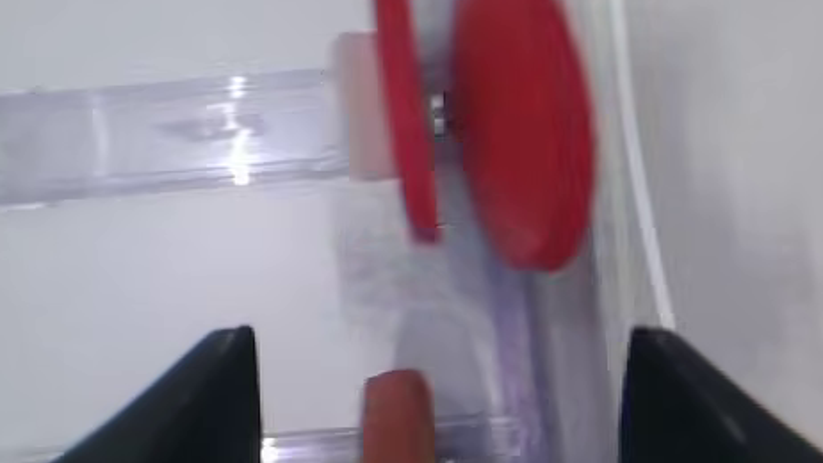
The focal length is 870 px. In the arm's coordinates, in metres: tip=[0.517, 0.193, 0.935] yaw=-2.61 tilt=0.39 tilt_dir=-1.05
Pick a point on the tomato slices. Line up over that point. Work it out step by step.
Tomato slices: pixel (522, 113)
Going straight down, the gripper lands at: (432, 256)
Gap right in the image: about 0.020 m
Gap up in the image: about 0.040 m
Image right, in the arm's axes = (cos(yaw), sin(yaw)) = (cos(-2.61), sin(-2.61)) = (-0.862, -0.507)
Image up, in the arm's axes = (-sin(yaw), cos(yaw)) = (0.507, -0.862)
Move = gap right * image right + gap up * image up = 0.020 * (-0.862, -0.507) + 0.040 * (0.507, -0.862) = (0.003, -0.045) m
Target = tip + move = (0.517, 0.193) + (0.003, -0.045) = (0.520, 0.148) m
Distance to move = sqrt(0.003^2 + (-0.045)^2) = 0.045 m
Lined up before moving (within 0.02 m)? 0.045 >= 0.02, so no
